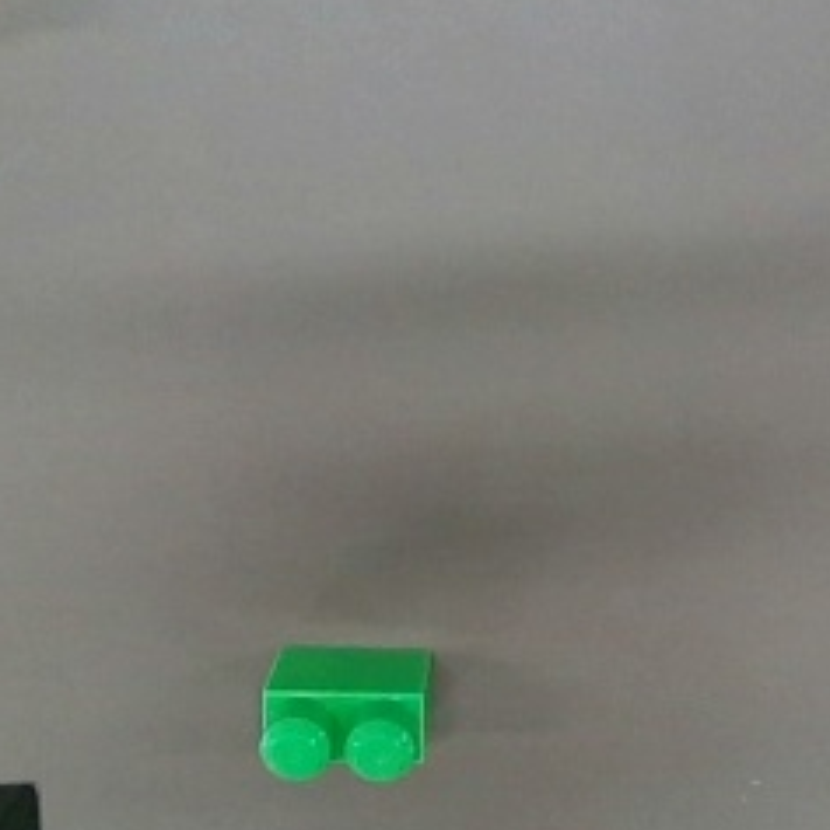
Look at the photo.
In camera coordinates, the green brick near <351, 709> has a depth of 21.0 inches.
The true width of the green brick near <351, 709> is 2.6 inches.
